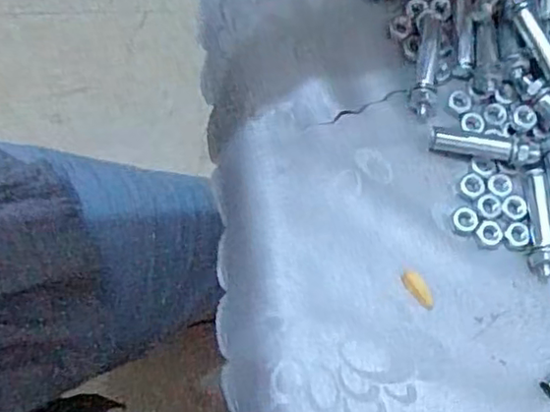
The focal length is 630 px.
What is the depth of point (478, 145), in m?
0.317
